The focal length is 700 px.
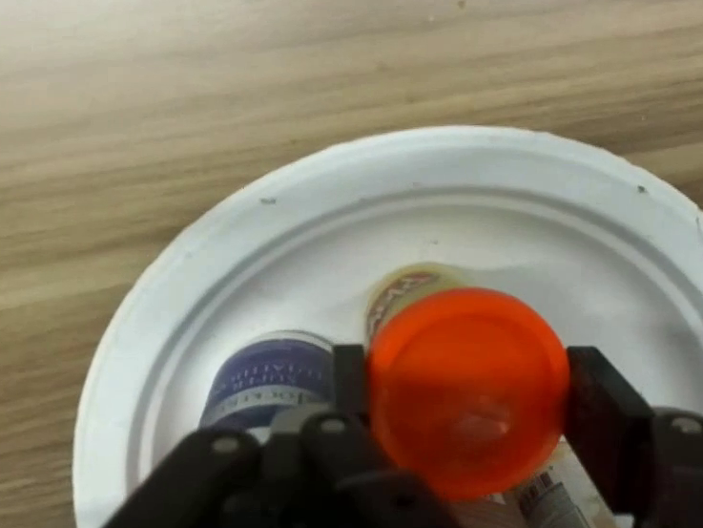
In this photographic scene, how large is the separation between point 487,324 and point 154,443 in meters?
0.111

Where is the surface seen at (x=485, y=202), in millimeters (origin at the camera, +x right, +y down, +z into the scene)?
(36, -17, 192)

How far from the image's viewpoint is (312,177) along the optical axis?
0.180 m

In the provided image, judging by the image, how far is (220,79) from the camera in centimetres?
19.5

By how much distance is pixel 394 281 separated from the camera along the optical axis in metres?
0.205

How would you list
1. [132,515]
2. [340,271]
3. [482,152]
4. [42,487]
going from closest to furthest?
[132,515] < [482,152] < [340,271] < [42,487]

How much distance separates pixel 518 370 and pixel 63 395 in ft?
0.470

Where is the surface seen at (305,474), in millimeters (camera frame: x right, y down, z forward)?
(-8, 35, 116)

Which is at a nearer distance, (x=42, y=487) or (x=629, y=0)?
(x=629, y=0)

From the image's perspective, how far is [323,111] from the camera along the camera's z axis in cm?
19.8

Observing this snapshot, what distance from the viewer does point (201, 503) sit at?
0.328ft

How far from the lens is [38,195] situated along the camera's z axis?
0.202 meters

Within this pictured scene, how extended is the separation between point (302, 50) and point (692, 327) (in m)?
0.136

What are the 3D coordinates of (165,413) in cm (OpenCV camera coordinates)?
(-5.6, 4.5, 20.6)

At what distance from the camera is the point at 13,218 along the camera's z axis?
0.666 ft

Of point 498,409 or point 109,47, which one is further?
point 109,47

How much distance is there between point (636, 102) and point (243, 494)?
0.155 meters

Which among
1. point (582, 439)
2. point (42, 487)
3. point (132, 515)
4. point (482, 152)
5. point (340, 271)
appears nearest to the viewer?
point (132, 515)

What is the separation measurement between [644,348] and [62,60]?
0.620 ft

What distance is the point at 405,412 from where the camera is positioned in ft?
0.514

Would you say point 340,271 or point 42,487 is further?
point 42,487

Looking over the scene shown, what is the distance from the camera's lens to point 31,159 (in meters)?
0.199

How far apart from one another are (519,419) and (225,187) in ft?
0.340
